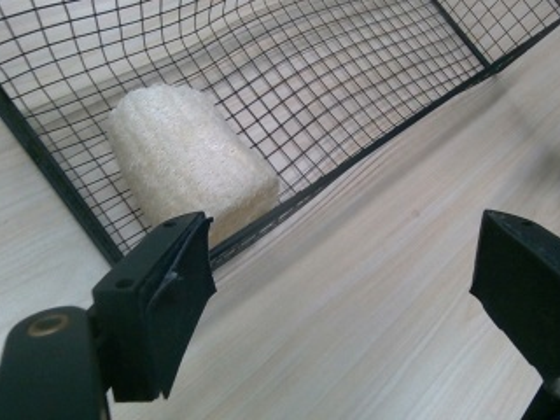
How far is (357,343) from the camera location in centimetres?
23.4

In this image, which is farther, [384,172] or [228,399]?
[384,172]

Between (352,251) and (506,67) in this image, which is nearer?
(352,251)

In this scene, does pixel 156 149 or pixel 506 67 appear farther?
pixel 506 67

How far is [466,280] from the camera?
0.269 metres

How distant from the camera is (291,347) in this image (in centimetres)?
22.3

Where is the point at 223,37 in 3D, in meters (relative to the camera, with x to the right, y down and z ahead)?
(-0.041, -0.126, 0.279)

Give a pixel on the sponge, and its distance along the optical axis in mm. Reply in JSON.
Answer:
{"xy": [184, 167], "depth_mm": 173}

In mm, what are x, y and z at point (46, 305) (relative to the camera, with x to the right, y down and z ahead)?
(-116, 48, 197)

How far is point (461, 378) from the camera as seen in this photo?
9.59 inches

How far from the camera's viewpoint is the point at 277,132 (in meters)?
0.267

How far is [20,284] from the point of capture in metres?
0.197

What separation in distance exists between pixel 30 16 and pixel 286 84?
6.44 inches

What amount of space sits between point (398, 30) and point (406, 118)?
3.68 inches

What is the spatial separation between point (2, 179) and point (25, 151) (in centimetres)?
1.9

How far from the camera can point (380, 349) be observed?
23.6 centimetres

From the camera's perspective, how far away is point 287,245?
0.241 meters

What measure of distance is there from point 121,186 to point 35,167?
1.74 inches
